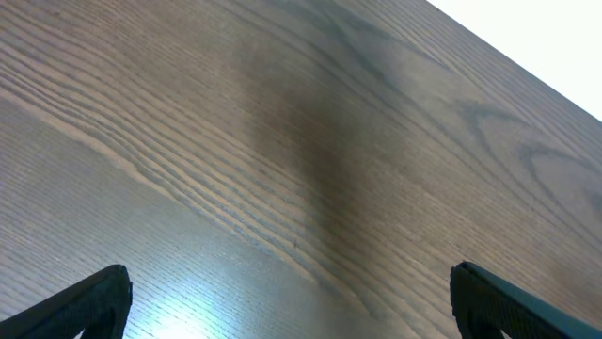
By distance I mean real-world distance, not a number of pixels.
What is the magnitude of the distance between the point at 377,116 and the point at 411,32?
118mm

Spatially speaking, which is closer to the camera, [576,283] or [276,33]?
[276,33]

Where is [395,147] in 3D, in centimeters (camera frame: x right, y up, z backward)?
(10.2, 2.5, -33.7)

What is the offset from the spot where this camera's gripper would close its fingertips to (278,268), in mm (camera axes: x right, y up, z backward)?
(-22, -61, -198)

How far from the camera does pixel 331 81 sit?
0.334m

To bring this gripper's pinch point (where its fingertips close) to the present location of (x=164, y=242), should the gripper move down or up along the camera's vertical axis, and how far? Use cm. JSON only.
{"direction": "down", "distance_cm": 3.2}

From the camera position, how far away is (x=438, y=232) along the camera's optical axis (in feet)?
1.088

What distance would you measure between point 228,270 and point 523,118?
392 mm

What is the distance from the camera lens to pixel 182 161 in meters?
0.291

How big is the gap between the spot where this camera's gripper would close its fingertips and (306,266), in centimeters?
21.2

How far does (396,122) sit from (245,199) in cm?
18.6

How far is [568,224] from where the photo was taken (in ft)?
1.204

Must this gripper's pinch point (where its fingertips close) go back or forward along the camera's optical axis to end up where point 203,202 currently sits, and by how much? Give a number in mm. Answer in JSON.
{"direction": "forward", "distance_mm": 193}

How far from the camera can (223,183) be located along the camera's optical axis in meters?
0.295

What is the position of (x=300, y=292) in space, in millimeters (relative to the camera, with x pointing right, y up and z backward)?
(-2, -118, -293)

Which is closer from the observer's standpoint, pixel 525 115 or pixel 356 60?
pixel 356 60

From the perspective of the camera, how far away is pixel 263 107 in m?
0.314

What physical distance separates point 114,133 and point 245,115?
4.84 inches

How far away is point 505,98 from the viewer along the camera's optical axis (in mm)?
377

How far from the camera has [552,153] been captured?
379 millimetres

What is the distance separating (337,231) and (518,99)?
11.43 inches

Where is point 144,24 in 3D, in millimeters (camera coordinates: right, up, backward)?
(-159, 147, -304)

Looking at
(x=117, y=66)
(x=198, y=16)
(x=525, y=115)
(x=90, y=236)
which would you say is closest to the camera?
(x=90, y=236)

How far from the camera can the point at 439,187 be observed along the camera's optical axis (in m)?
0.340

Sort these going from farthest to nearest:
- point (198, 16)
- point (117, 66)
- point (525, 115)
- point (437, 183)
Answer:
point (525, 115)
point (437, 183)
point (198, 16)
point (117, 66)

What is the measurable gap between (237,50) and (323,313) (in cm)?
27.9

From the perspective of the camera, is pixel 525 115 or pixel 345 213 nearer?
pixel 345 213
